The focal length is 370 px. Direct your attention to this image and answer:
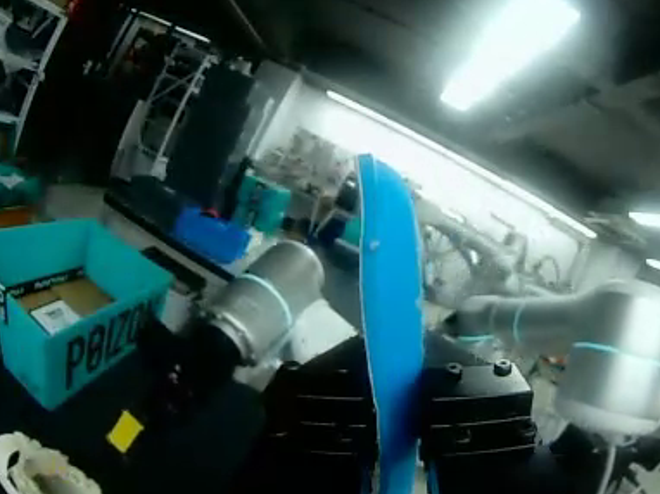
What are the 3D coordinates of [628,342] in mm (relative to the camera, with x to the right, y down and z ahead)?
(263, 100, 244)

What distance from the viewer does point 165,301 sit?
0.79 meters

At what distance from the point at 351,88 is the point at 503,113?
2.19m

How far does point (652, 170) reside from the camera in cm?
282.9

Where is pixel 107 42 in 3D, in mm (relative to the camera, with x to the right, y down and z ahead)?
(-3146, -2520, 3662)

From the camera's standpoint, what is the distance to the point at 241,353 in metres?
0.41

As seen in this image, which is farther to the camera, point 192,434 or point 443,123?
point 443,123

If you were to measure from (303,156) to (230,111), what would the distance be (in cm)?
365.1

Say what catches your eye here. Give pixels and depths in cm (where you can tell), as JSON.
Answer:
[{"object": "insole", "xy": [391, 348], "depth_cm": 9.0}, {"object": "teal shoebox", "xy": [50, 315]}]

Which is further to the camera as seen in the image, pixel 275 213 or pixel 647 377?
pixel 275 213

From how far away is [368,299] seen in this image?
89mm

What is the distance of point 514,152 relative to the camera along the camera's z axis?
15.034 feet

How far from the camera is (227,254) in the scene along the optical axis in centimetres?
155.8

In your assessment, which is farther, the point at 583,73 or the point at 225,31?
the point at 225,31

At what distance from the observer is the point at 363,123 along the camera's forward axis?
5.23m

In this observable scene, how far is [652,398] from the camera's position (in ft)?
0.71

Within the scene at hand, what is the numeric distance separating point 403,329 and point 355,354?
0.069 ft

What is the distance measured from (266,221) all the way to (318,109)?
11.908 ft
